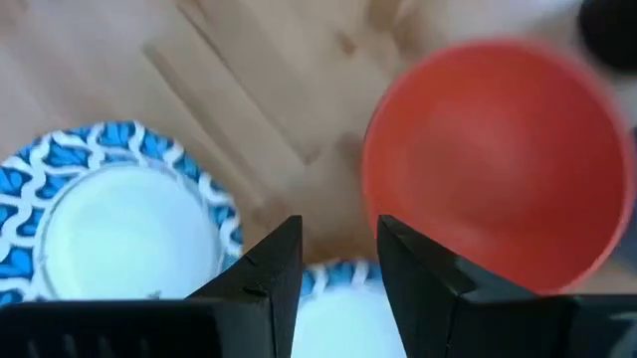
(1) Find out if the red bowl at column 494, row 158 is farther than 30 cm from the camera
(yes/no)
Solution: no
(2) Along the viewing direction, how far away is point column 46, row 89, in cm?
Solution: 27.0 cm
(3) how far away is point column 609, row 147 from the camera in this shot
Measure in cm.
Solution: 18.7 cm
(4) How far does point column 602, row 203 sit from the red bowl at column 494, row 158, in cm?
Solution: 6.5 cm
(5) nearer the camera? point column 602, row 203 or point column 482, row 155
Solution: point column 602, row 203
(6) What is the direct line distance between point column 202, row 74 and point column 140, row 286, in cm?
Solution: 18.0 cm
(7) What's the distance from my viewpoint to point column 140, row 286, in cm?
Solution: 25.8 cm
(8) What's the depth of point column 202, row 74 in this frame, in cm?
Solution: 26.5 cm
